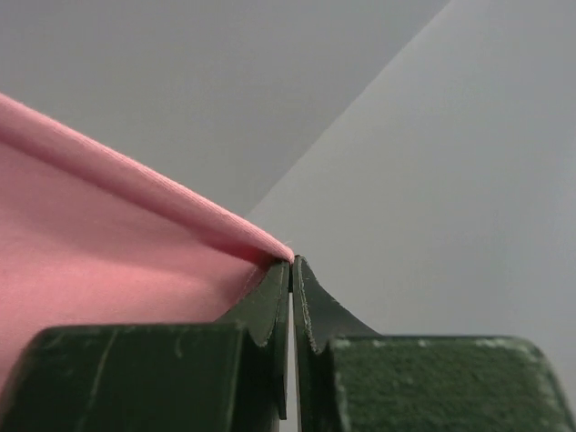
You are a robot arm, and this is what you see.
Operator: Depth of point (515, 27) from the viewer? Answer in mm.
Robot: 550 millimetres
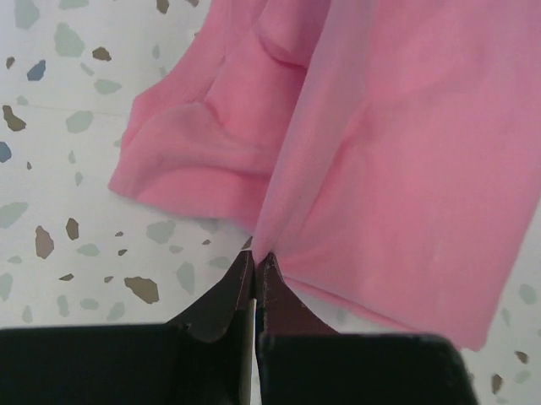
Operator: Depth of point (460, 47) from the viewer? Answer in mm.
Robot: 205 millimetres
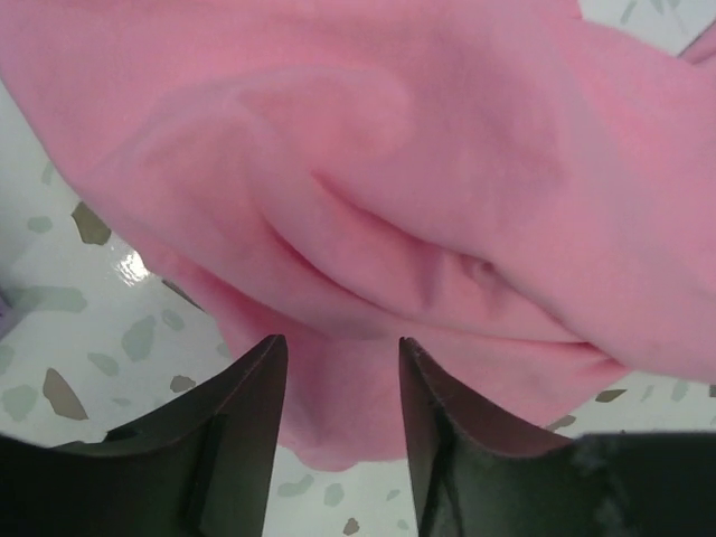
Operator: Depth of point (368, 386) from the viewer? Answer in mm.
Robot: 186 millimetres
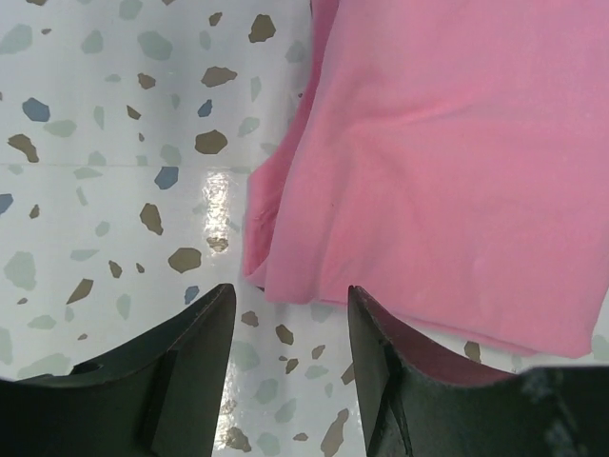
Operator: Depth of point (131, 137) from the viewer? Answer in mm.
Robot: 215 millimetres
